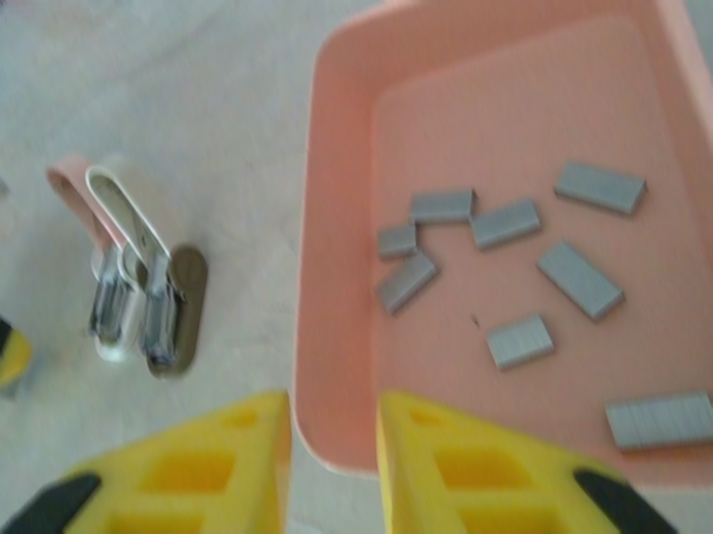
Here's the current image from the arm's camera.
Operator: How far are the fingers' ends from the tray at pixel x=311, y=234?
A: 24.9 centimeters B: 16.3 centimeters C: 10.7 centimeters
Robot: C
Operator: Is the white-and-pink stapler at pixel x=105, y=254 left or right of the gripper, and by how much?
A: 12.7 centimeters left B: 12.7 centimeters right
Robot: A
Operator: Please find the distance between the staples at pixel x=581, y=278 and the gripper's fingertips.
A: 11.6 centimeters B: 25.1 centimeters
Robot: A
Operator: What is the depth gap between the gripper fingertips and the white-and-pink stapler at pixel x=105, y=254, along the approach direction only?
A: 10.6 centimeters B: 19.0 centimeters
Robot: B
